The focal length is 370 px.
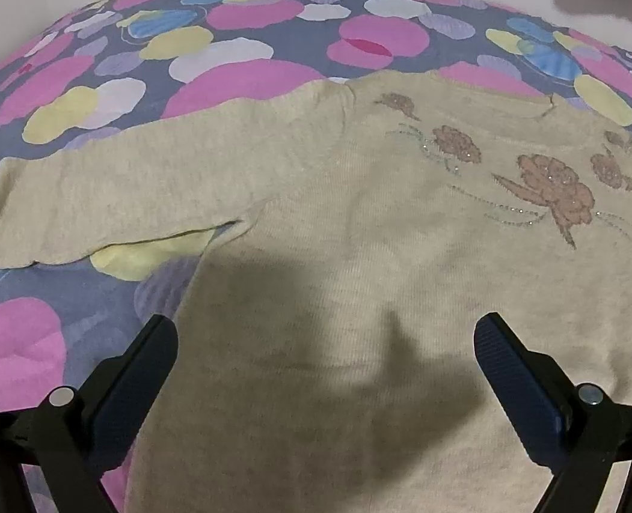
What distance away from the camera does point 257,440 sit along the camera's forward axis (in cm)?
13.6

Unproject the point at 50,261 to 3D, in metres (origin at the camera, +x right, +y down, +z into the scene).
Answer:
(-0.176, 0.008, 0.198)

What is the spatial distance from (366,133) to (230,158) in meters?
0.104

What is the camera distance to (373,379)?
0.502ft

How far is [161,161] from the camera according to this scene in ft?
0.827

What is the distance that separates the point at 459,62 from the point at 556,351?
0.347 metres

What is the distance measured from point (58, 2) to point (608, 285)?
1.175m

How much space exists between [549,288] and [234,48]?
396 mm

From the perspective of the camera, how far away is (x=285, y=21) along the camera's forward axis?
0.418 m

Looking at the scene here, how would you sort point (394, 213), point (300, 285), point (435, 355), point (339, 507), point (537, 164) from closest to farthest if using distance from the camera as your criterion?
point (339, 507), point (435, 355), point (300, 285), point (394, 213), point (537, 164)

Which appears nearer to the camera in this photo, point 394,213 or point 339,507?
point 339,507

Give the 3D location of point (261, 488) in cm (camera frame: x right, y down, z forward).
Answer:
(-2.2, 9.2, 12.3)

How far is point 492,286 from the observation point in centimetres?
18.7

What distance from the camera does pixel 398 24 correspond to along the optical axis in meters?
0.413

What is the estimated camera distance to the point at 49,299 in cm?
18.1

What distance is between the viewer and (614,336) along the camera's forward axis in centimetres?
15.9

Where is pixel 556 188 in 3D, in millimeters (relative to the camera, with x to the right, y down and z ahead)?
(186, -47, 236)

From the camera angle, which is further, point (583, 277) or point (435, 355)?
point (583, 277)

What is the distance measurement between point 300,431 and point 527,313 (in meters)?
0.132

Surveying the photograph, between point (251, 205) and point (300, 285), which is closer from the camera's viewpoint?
point (300, 285)

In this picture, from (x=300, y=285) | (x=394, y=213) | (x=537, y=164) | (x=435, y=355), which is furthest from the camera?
(x=537, y=164)

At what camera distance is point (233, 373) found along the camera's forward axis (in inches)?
6.07

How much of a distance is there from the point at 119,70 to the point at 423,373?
440 millimetres
